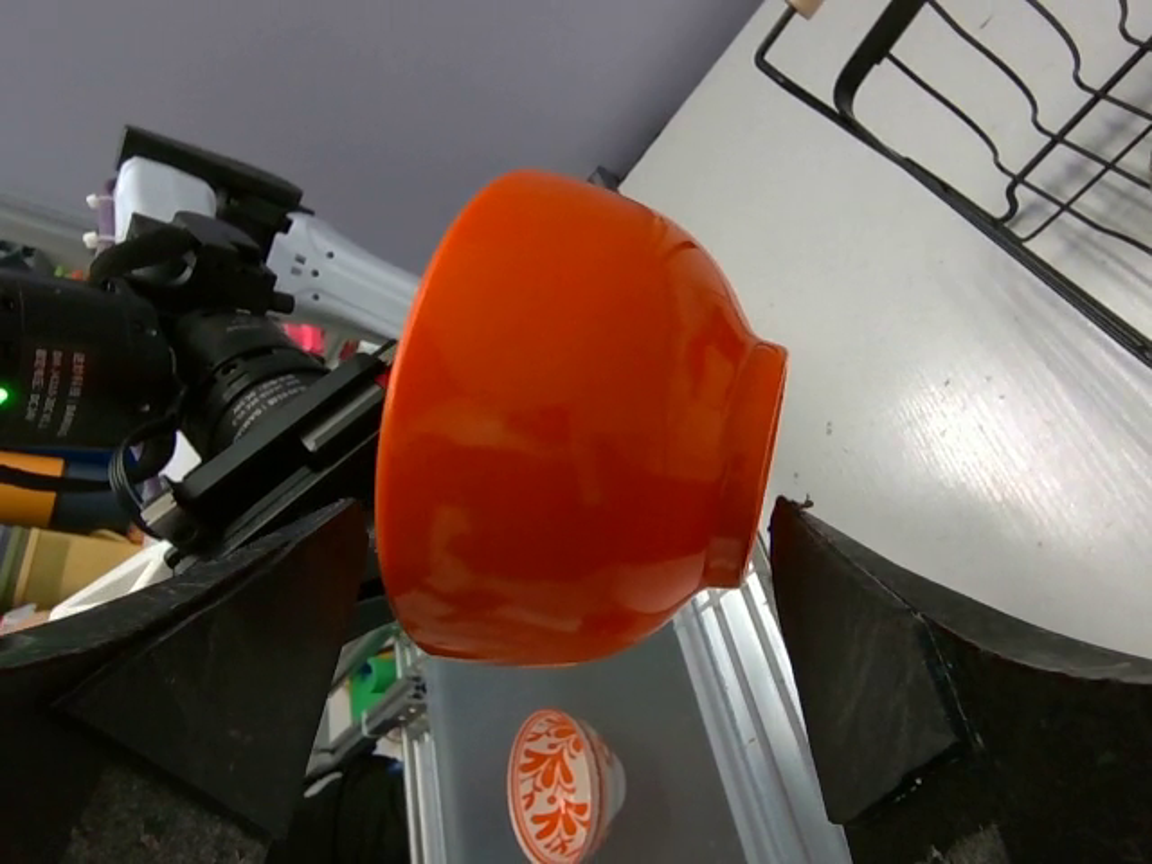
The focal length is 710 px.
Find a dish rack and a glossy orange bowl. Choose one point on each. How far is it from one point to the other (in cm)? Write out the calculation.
Dish rack: at (1082, 117), depth: about 38.7 cm
Glossy orange bowl: at (585, 391), depth: about 11.7 cm
Offset in the image plane: about 31.9 cm
Depth offset = 38.7 - 11.7 = 27.0 cm
Distance = sqrt(offset in the image plane^2 + depth offset^2) = sqrt(31.9^2 + 27.0^2) = 41.8 cm
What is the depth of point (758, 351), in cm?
13.8
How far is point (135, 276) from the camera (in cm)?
28.4
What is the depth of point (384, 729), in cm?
91.1
